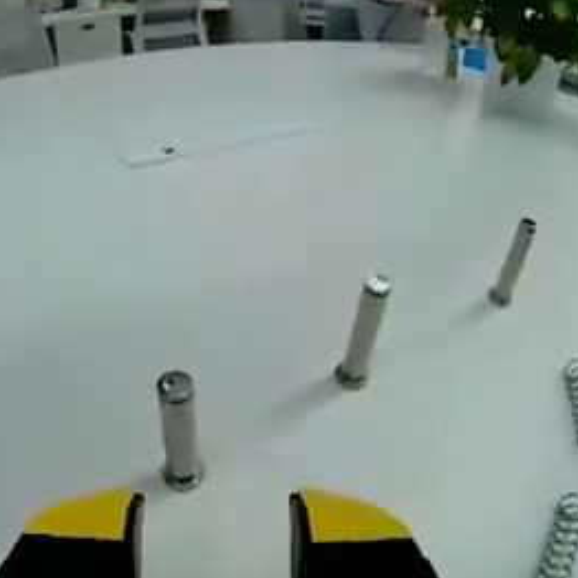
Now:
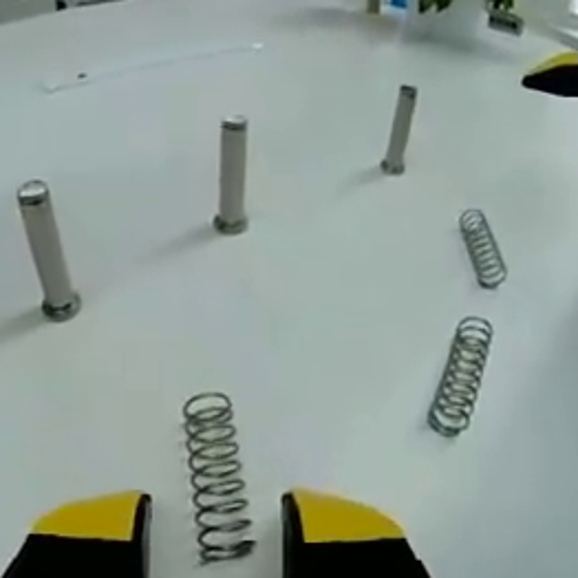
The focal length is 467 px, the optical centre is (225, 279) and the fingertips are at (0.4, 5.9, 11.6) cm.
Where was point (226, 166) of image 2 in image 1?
[360, 326]
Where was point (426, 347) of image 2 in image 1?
[527, 510]
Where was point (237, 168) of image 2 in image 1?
[371, 329]
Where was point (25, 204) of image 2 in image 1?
[166, 397]
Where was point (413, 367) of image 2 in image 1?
[515, 531]
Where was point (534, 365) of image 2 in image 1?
out of view
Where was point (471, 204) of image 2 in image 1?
[575, 350]
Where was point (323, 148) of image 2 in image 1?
[430, 270]
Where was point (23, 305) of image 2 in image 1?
[136, 466]
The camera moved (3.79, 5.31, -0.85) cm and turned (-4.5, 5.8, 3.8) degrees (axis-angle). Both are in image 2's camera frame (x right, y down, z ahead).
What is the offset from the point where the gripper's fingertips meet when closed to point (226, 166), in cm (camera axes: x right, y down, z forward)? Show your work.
In image 1: (360, 326)
Lens distortion: small
Without the rotation = (360, 326) rotated by (4.5, -5.8, -3.8) degrees = (311, 281)
Shift in y = 281 - 166 = 115 px
Pixels from centre = 281 - 279 = 2 px
Depth = (focal length * move down - pixels from centre * move ahead) / shift = (467 * 5.31 - 2 * (-0.85)) / 115 = (2479.77 - (-1.7)) / 115 = 2481.47 / 115 = 21.6 cm
Right of the camera: about 0.0 cm
Down from the camera: about -5.4 cm
From the fingertips = (right, down, depth) - fingertips = (0.0, -5.4, 21.6) - (0.4, 5.9, 11.6) = (-0.4, -11.3, 10.0) cm
Would the fingertips close on that exact spot? no
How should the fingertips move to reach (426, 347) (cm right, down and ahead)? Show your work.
In image 1: (527, 510)
Lens distortion: too large to triangulate
Depth by eye: about 17.5 cm
Right of the camera: about 8.1 cm
Down from the camera: about 2.7 cm
From the fingertips = (right, down, depth) - fingertips = (8.1, 2.7, 17.5) - (0.4, 5.9, 11.6) = (7.7, -3.2, 5.9) cm
Would the fingertips close on that exact spot? no
